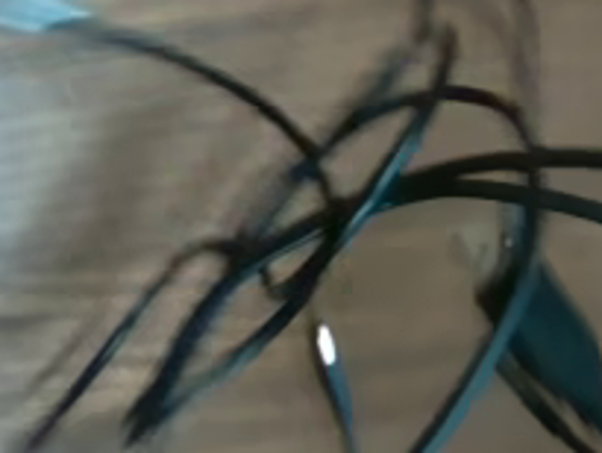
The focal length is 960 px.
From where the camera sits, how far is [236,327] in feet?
1.35

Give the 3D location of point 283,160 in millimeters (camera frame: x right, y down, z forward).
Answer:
(-9, -28, 420)

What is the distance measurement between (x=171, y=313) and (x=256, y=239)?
0.05 metres

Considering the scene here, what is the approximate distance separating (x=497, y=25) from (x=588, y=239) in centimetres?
13.0

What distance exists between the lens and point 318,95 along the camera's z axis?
42.8 cm

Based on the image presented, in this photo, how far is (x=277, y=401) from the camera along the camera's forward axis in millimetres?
425

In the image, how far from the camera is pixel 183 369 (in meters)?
0.40

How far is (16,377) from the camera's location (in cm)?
35.3

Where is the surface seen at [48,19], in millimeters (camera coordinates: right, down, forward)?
(-96, -78, 354)

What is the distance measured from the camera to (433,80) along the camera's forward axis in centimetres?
46.6

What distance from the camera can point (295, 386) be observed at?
1.412 ft

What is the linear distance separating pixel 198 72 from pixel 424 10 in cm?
12.5

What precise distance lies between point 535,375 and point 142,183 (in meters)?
0.25

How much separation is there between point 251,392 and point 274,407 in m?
0.01

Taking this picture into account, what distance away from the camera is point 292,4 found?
41.7 centimetres

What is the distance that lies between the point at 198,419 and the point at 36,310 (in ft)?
0.29

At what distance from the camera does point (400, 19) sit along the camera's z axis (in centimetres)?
45.2

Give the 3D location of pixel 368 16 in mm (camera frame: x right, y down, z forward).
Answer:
(28, -94, 442)
